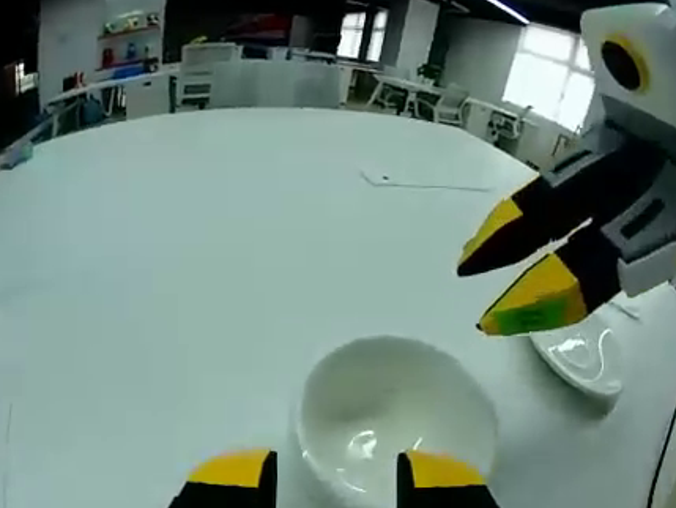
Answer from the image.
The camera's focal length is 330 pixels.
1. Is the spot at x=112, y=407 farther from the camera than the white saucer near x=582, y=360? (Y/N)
N.
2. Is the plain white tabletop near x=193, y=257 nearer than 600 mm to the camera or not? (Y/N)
Y.
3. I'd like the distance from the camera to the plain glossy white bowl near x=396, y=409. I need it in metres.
I'd say 0.176 m.
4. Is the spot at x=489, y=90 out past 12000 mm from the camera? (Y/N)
N.
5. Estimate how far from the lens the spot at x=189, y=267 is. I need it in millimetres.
Roughly 290 mm.
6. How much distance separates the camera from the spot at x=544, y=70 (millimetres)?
Looks like 3972 mm.
